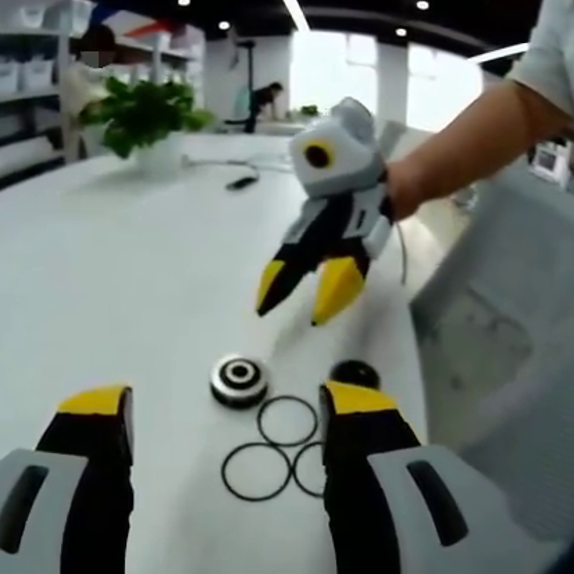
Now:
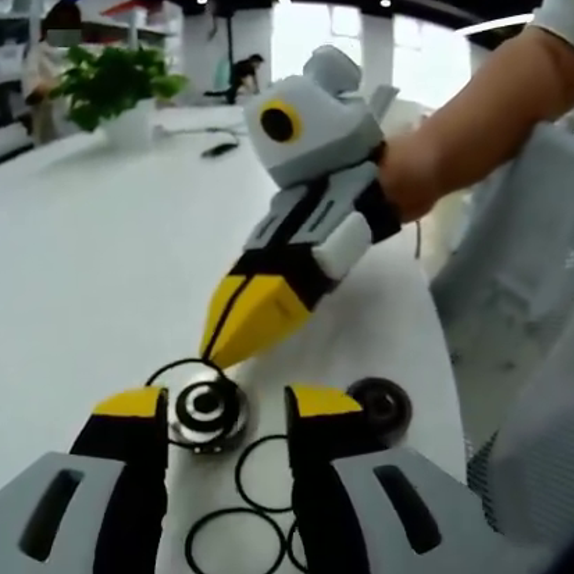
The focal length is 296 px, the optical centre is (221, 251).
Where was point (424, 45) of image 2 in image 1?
[438, 73]
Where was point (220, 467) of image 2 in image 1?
[246, 415]
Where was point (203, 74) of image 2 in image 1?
[224, 101]
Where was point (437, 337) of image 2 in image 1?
[411, 338]
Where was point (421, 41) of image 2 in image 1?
[435, 69]
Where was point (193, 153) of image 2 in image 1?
[218, 184]
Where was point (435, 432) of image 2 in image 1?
[404, 404]
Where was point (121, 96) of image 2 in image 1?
[154, 127]
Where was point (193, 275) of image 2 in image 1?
[225, 287]
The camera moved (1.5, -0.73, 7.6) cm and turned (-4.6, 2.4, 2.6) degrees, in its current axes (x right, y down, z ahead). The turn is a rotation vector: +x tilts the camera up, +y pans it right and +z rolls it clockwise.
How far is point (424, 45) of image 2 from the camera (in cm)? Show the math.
In image 1: (438, 73)
Lens distortion: too large to triangulate
Estimated depth: about 302.8 cm
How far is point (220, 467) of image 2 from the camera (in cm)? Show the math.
In image 1: (246, 415)
Lens distortion: too large to triangulate
Estimated depth: about 11.6 cm
